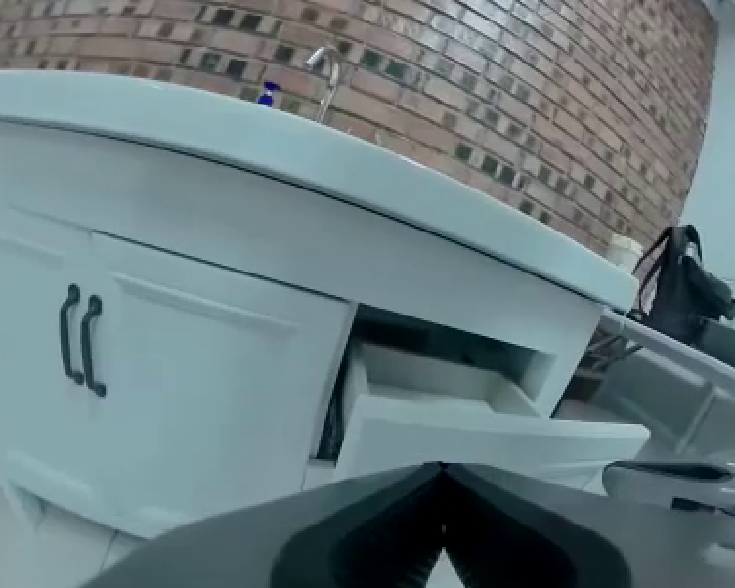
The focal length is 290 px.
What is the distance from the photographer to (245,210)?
0.274 m

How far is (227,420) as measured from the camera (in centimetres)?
32.8

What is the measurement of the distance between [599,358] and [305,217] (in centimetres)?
106.0

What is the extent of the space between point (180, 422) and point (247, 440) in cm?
8.3

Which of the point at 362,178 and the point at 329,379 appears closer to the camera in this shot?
the point at 362,178

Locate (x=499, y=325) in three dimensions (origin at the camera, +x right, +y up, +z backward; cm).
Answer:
(15.4, -3.6, -32.1)

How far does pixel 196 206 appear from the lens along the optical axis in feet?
0.886

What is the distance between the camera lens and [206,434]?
33.0 cm

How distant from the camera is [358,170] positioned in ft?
0.799

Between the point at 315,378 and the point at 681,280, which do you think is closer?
the point at 315,378

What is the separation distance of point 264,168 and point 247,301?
0.416 ft

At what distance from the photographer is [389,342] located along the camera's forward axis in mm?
403

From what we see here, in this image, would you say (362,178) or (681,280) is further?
(681,280)

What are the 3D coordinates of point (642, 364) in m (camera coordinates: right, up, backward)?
(1.112, -0.275, -0.855)

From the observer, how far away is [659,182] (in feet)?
2.538

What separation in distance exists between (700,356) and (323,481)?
25.59 inches

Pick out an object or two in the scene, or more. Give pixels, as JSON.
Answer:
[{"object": "drawer", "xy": [485, 438]}]

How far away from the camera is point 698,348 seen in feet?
1.353
